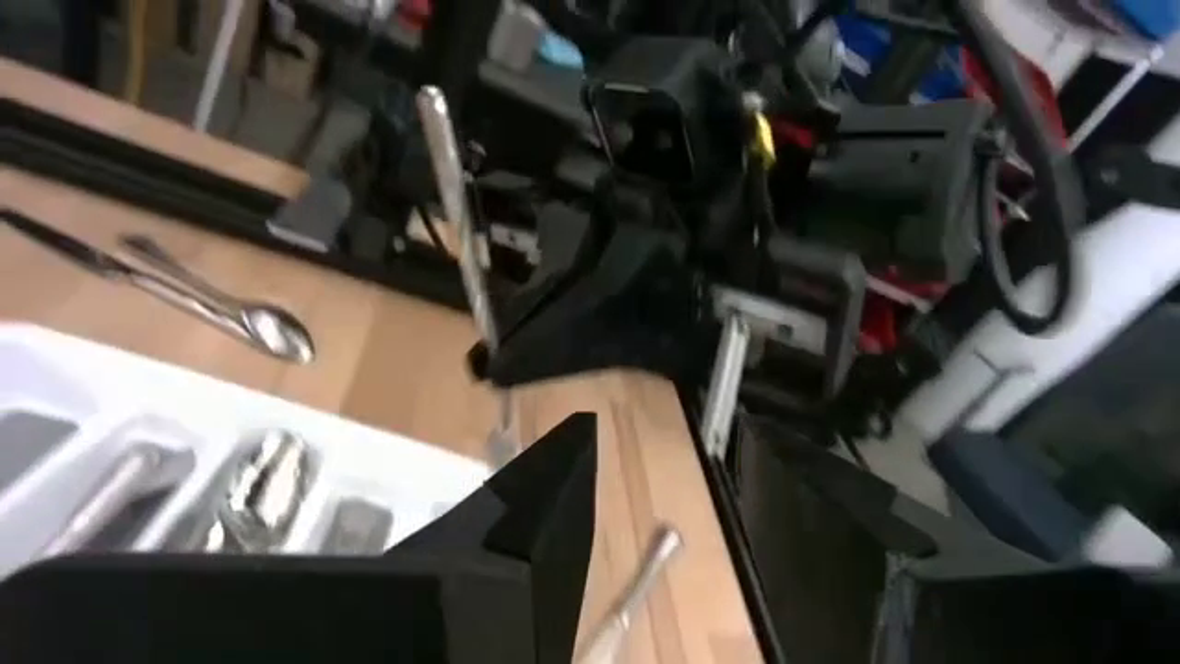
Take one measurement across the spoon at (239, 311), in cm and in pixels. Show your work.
Real size ≈ 16.3 cm
Edges: (129, 252), (314, 352)
Size in pixels = √((314 − 129)² + (352 − 252)²) = 210 px
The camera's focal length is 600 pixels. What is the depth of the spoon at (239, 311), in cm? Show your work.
Depth = focal length × real size ÷ size in pixels = 600 × 16.3 ÷ 210 = 46.6 cm
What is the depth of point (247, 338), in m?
0.45
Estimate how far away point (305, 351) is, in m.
0.46
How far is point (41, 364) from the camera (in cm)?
32.3
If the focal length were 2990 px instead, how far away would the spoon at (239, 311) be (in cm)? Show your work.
Depth = focal length × real size ÷ size in pixels = 2990 × 16.3 ÷ 210 = 232.1 cm
